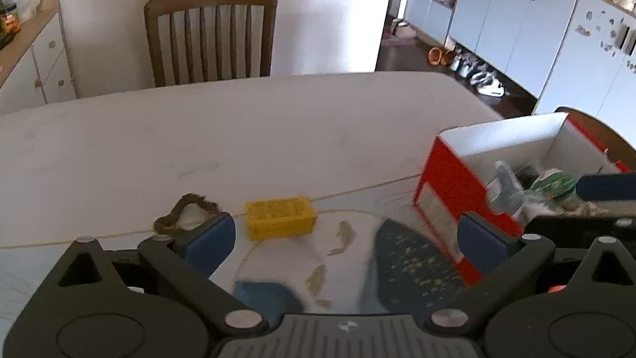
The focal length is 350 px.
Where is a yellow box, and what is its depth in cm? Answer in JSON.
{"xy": [281, 217], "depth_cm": 35.6}
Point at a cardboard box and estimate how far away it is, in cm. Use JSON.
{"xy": [458, 171], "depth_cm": 35.6}
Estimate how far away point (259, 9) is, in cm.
114.1
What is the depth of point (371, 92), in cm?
65.1
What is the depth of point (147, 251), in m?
0.084
